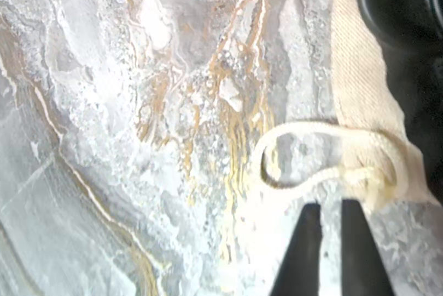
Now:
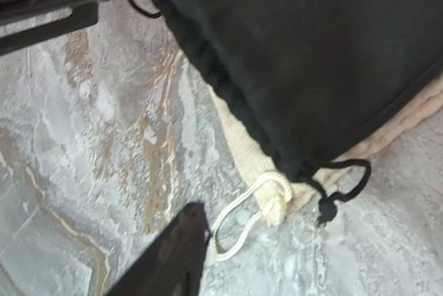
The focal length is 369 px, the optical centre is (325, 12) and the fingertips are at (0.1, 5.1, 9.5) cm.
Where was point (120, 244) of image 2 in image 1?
[181, 263]
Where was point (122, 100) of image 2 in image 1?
[182, 20]
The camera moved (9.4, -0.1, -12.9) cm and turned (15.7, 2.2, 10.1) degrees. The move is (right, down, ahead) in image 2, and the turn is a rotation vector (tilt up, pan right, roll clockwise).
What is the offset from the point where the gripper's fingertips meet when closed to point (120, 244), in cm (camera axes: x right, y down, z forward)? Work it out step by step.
In image 1: (181, 263)
Lens distortion: small
With the camera's turn undone = (181, 263) rotated by (-15.7, -2.2, -10.1) degrees = (190, 491)
Parallax in y = 491 − 244 = 247 px
Pixels from centre = 491 − 12 = 479 px
Depth = (focal length × move down − pixels from centre × move ahead) / parallax = (369 × (-0.1) − 479 × (-12.9)) / 247 = (-36.9 − (-6179.1)) / 247 = 6142.2 / 247 = 24.9 cm
Right of the camera ≈ -13.9 cm
Down from the camera ≈ 14.6 cm
Offset = (right, down, depth) − fingertips = (-13.9, 14.6, 24.9) − (0.1, 5.1, 9.5) = (-14.0, 9.5, 15.4) cm
Between the fingers? no
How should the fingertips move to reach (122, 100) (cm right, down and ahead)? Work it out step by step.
In image 1: (182, 20)
Lens distortion: small, but non-square pixels can throw off triangulation
Estimated depth ≈ 30.4 cm
Right of the camera ≈ -16.7 cm
Down from the camera ≈ 6.7 cm
Offset = (right, down, depth) − fingertips = (-16.7, 6.7, 30.4) − (0.1, 5.1, 9.5) = (-16.8, 1.6, 20.9) cm
Between the fingers? no
